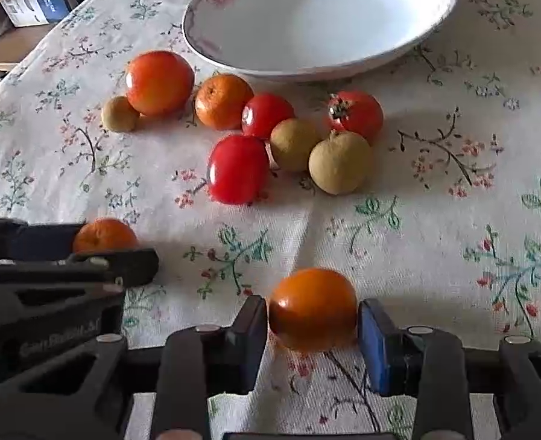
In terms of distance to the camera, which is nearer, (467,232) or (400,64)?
(467,232)

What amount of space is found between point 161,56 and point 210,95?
0.047 metres

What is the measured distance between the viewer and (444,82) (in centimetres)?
23.1

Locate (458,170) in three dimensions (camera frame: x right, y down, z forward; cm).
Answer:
(8.9, -2.3, 20.0)

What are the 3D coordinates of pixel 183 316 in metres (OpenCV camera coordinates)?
(-0.040, 0.043, 0.197)

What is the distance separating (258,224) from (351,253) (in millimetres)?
48

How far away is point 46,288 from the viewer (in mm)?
128

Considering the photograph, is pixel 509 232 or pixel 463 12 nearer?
pixel 509 232

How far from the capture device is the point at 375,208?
0.661ft

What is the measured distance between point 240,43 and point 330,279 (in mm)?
199

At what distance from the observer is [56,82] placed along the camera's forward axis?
32.9 centimetres

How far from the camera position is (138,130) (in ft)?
0.900

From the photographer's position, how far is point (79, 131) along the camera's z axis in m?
0.288

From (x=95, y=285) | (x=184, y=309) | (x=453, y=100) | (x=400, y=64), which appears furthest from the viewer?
(x=400, y=64)

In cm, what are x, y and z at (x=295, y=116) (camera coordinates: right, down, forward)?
(1.4, -5.7, 24.5)

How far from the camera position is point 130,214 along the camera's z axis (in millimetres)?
238

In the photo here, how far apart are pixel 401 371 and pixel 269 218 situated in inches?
5.07

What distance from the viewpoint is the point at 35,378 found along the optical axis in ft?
0.237

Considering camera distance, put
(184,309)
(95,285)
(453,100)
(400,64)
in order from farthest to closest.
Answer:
(400,64) → (453,100) → (184,309) → (95,285)

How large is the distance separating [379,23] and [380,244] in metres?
0.158

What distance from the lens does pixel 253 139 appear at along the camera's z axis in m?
0.215

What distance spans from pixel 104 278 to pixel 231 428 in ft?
0.246
